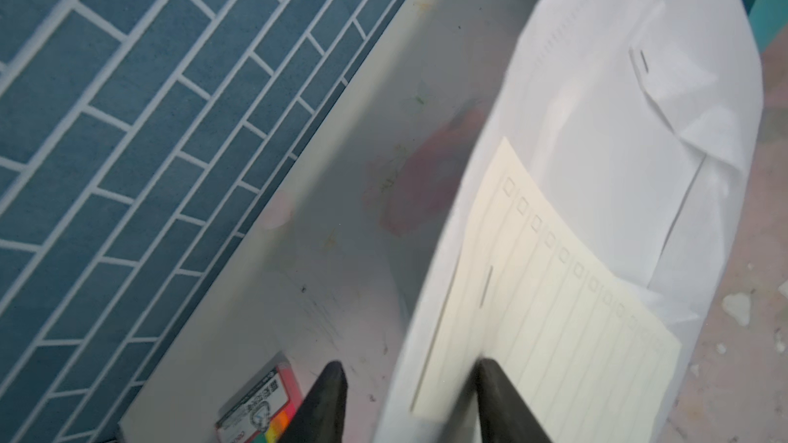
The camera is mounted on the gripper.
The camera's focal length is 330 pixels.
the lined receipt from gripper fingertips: 2 inches
